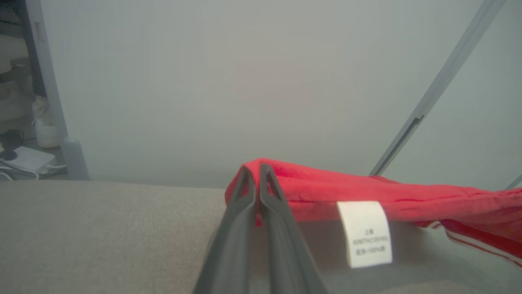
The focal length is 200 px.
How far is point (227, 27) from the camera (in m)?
0.404
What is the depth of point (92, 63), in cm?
39.0
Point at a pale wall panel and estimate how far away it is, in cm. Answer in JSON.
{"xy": [244, 81], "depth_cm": 47.2}
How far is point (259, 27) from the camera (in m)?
0.414
